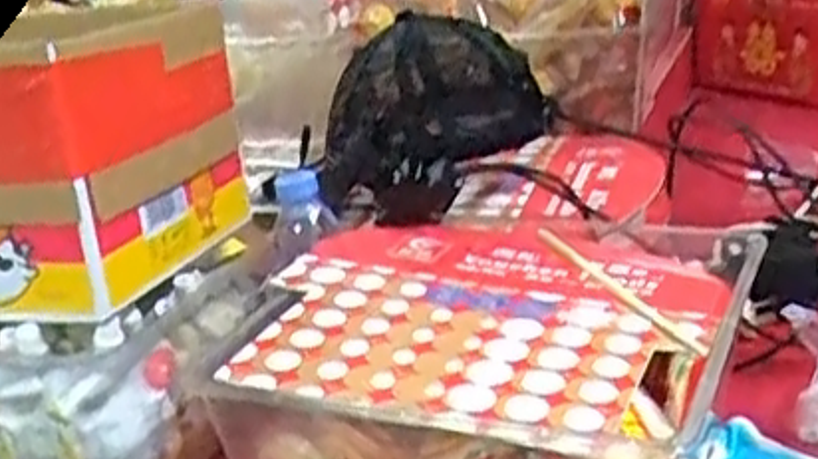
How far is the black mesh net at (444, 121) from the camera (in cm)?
88.9
